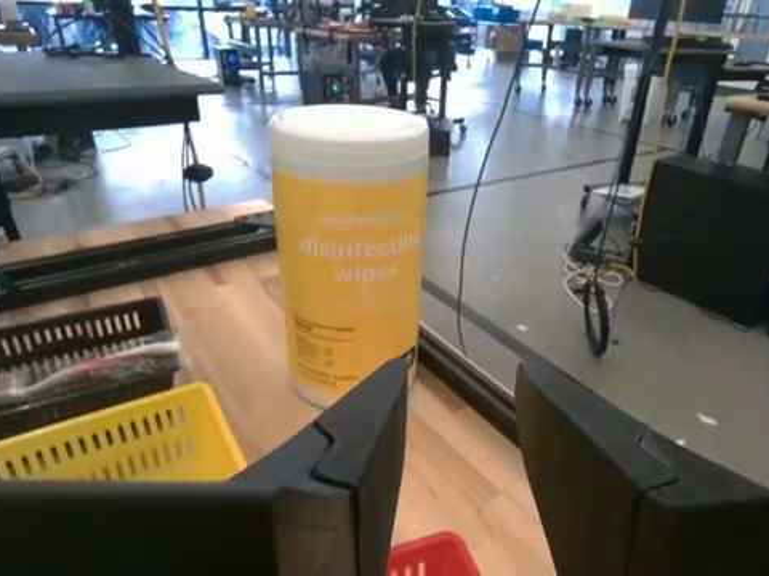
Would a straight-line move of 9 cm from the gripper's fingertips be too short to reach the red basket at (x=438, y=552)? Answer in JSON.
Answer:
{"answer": true}
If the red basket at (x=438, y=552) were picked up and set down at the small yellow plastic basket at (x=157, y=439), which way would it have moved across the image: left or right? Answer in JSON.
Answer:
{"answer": "left"}
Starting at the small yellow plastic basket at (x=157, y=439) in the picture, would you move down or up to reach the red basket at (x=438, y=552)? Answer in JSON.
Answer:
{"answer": "down"}
